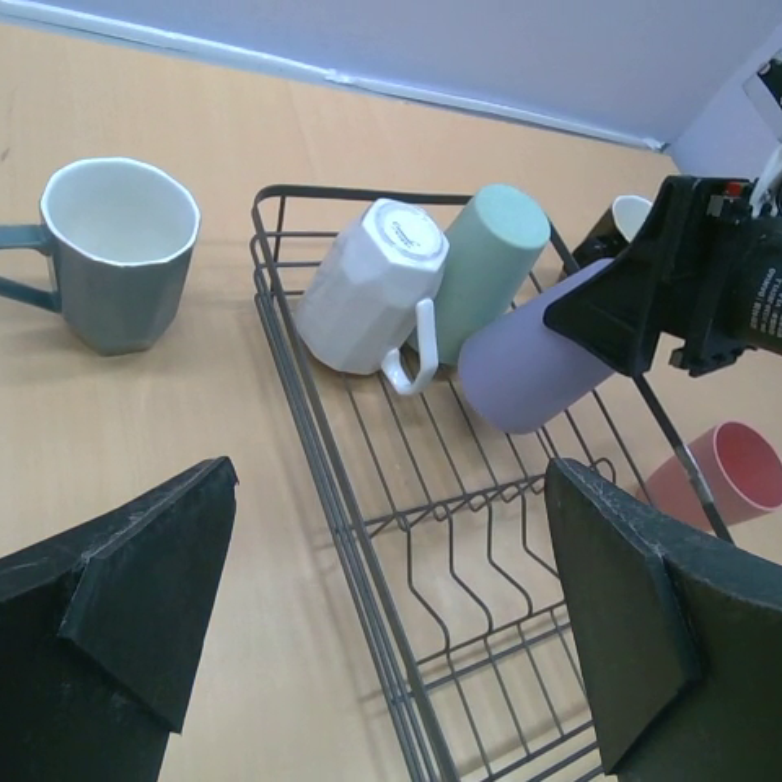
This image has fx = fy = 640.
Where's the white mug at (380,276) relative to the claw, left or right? left
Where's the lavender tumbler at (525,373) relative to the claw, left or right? right
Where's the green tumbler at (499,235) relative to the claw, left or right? right
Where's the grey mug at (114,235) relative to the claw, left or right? left
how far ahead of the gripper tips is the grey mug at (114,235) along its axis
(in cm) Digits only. 23.9
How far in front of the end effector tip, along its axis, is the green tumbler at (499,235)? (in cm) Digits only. 26.6
